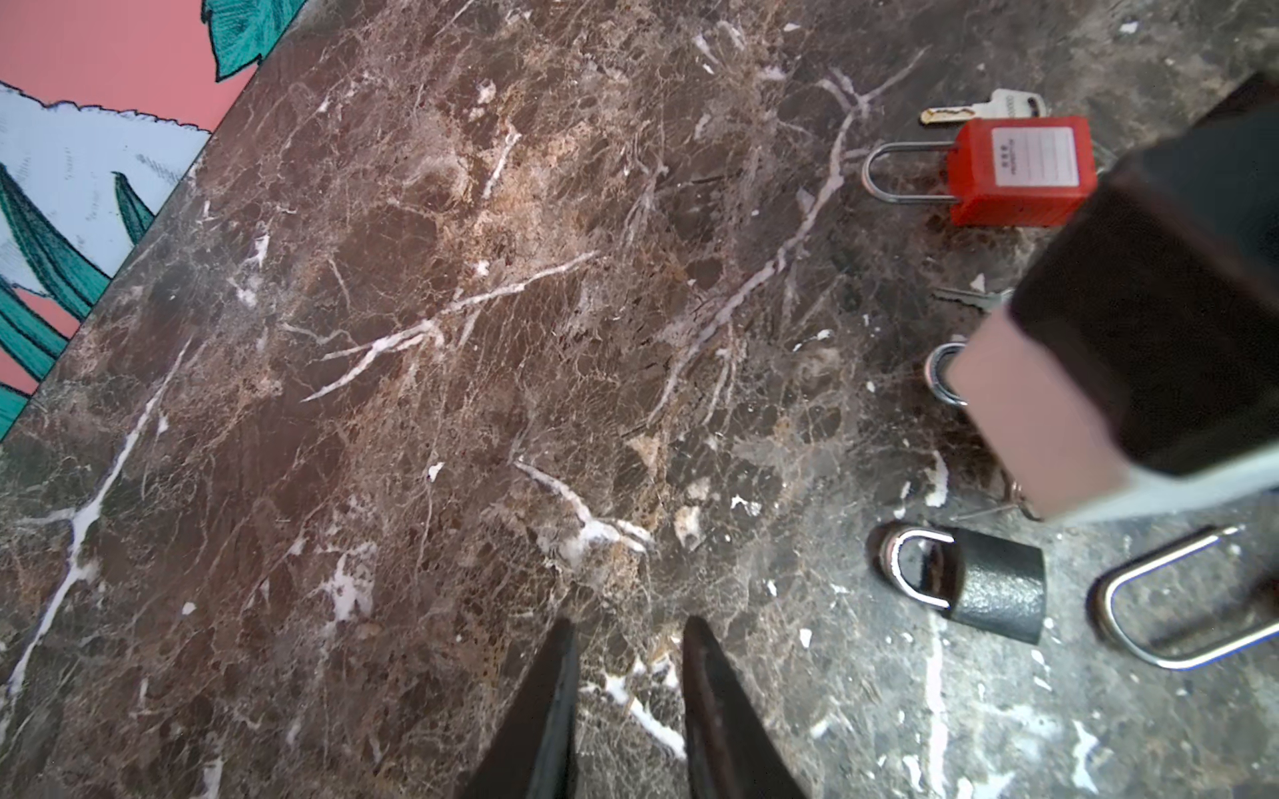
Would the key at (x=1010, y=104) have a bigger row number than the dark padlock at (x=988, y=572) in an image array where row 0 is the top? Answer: no
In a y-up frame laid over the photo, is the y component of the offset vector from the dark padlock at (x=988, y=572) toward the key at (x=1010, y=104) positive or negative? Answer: positive
